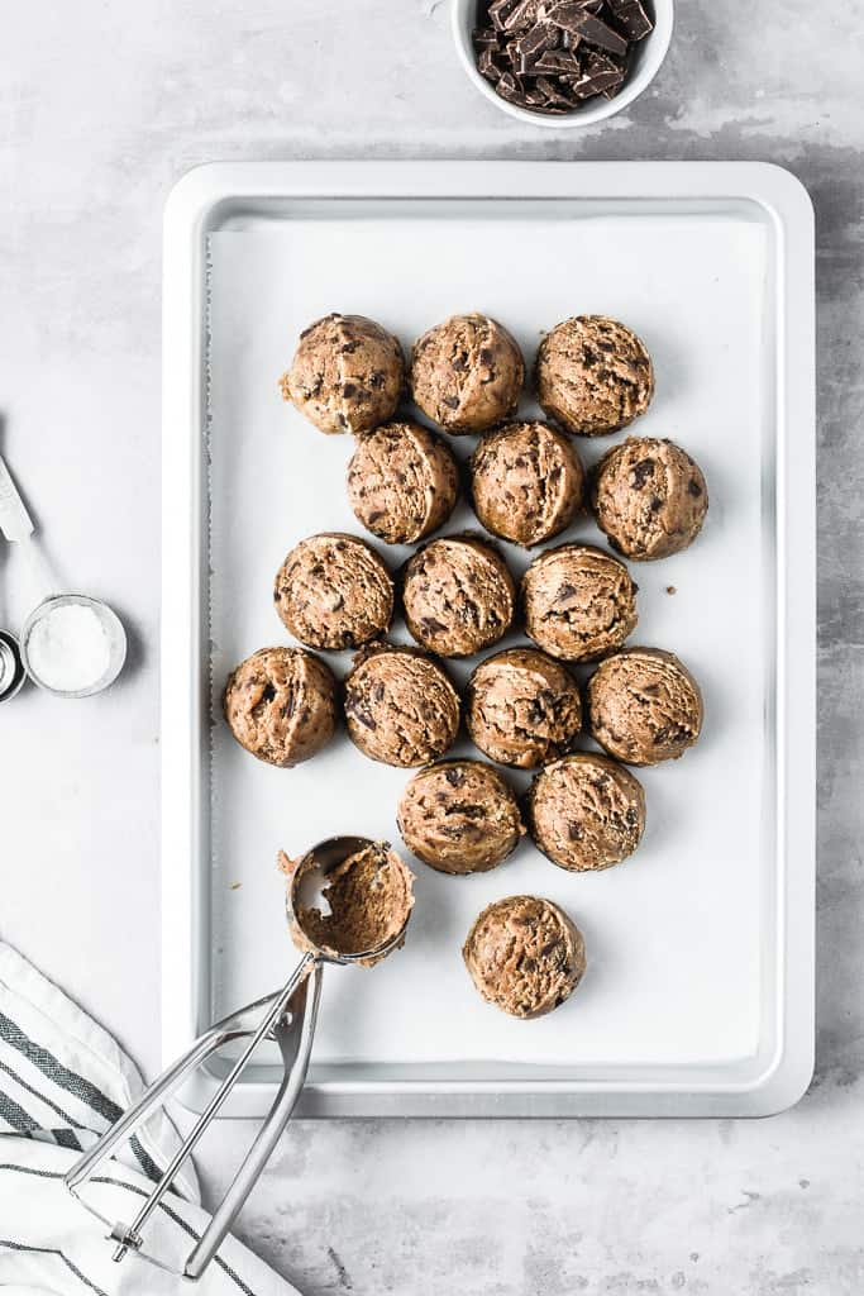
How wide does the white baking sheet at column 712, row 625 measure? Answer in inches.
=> Looks like 9.5 in.
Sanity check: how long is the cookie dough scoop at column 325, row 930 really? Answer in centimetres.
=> Roughly 20.5 cm.
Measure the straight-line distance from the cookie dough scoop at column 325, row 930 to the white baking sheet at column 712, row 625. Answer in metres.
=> About 0.210 m, straight-line.
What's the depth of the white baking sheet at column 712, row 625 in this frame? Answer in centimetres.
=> Approximately 77.9 cm.
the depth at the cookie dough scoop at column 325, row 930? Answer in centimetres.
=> Looks like 75.9 cm.
